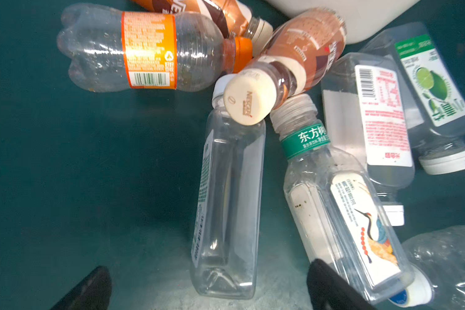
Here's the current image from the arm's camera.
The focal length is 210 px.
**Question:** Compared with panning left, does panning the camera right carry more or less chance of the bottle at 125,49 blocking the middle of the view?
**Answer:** Less.

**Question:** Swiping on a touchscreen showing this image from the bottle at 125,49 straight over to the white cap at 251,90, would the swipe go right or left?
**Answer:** Right.

